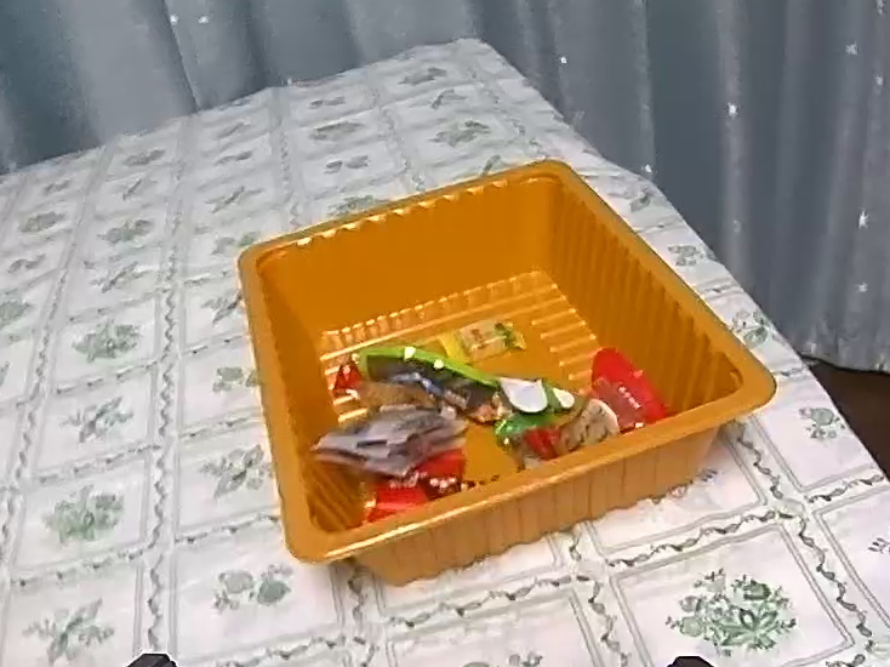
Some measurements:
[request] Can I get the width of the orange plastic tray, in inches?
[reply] 8.4 inches
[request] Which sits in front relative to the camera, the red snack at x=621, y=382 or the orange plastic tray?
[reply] the red snack
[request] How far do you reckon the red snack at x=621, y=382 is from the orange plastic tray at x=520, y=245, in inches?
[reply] 7.6 inches
